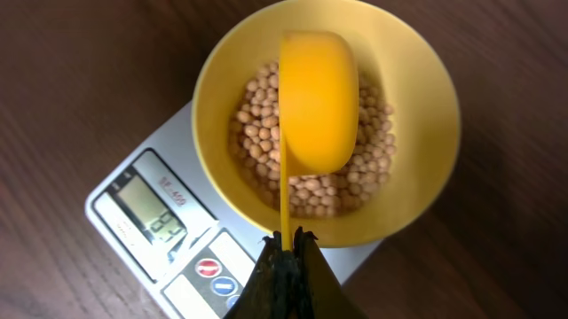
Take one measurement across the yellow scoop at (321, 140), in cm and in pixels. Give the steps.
Physical span ~ 2.9 cm
Edge pixels: (280, 140), (355, 140)
Apparent span = 355 - 280 = 75 px
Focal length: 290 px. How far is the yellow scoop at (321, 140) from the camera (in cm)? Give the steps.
Depth = focal length * physical span / apparent span = 290 * 2.9 / 75 = 11.2 cm
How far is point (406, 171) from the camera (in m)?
0.146
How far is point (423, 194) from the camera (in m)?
0.125
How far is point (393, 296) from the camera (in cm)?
18.8
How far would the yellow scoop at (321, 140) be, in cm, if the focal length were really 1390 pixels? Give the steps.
Depth = focal length * physical span / apparent span = 1390 * 2.9 / 75 = 53.7 cm
